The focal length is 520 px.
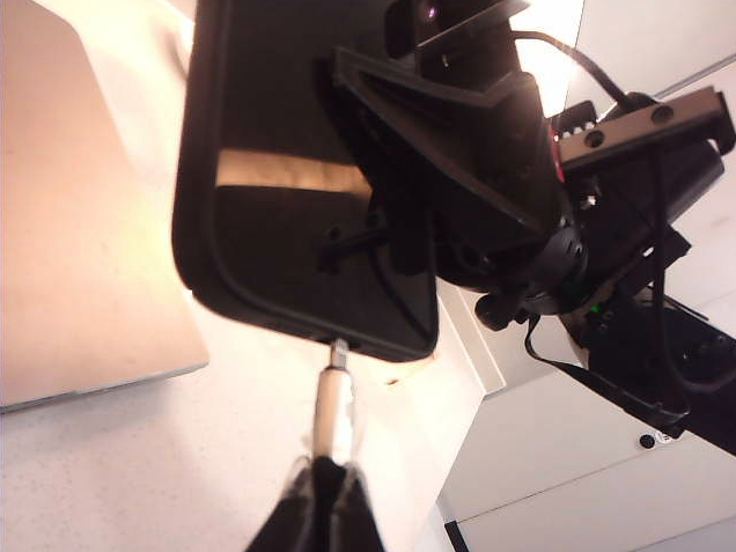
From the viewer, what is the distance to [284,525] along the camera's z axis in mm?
80

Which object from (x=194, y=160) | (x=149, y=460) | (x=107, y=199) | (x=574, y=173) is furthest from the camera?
(x=107, y=199)

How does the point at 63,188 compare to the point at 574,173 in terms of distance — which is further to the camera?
the point at 63,188

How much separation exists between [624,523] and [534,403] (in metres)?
0.569

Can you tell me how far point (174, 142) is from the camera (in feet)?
1.399

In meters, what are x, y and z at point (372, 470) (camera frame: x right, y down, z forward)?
(0.004, 0.175, 0.474)

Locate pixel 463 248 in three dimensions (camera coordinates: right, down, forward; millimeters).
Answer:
(36, -10, 197)

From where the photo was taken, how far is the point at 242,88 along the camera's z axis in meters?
0.104

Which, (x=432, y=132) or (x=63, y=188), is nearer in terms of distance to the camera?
(x=432, y=132)

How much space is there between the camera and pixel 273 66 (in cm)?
11.4

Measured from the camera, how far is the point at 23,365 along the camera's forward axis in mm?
192

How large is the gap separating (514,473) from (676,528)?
2.069 feet

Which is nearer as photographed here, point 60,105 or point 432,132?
point 432,132

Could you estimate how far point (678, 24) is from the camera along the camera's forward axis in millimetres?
968

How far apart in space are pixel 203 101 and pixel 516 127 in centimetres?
11.5

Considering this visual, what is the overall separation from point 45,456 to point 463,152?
195 millimetres

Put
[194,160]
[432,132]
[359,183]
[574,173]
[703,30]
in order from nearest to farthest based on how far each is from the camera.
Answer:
[194,160], [359,183], [432,132], [574,173], [703,30]

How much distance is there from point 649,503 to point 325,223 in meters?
2.426

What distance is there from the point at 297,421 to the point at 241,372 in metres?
0.066

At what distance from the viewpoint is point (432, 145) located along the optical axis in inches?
6.04

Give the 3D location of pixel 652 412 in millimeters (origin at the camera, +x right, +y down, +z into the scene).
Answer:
(159, 76, 292)

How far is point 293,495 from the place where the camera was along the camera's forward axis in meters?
0.086

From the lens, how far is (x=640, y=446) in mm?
2088
